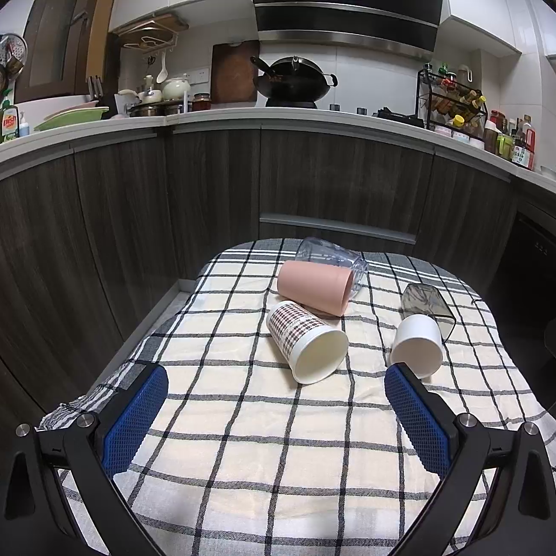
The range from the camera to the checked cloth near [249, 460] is 20.7 cm.
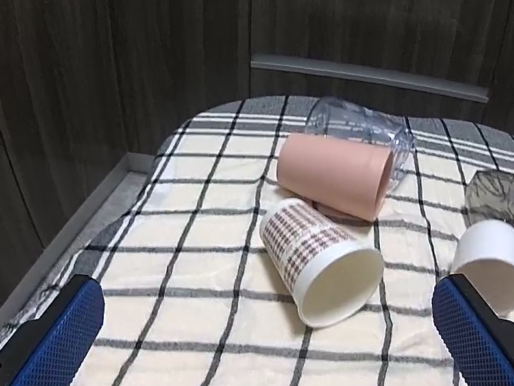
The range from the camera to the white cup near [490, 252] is 26.6 cm.
